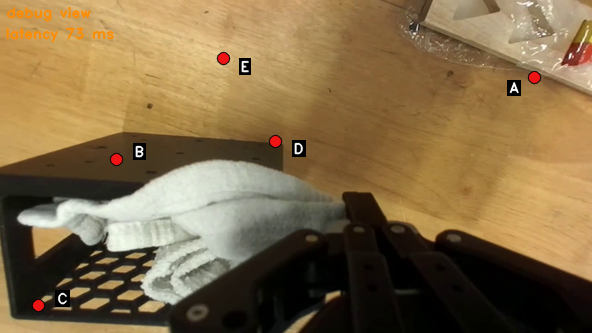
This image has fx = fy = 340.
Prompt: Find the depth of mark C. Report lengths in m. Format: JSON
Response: {"value_m": 0.182}

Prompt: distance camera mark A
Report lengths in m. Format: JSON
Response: {"value_m": 0.286}

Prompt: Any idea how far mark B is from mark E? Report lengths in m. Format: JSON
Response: {"value_m": 0.122}

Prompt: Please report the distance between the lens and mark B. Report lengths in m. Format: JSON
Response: {"value_m": 0.196}

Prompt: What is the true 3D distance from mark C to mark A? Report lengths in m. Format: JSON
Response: {"value_m": 0.385}

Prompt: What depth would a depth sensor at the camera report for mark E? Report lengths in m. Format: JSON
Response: {"value_m": 0.272}

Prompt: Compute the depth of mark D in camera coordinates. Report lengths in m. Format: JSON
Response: {"value_m": 0.290}

